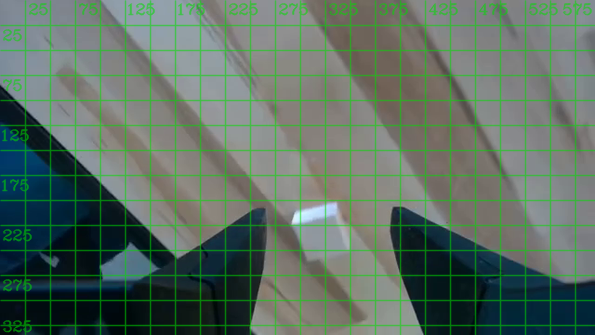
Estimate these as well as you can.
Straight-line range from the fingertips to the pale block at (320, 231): 4.0 inches.
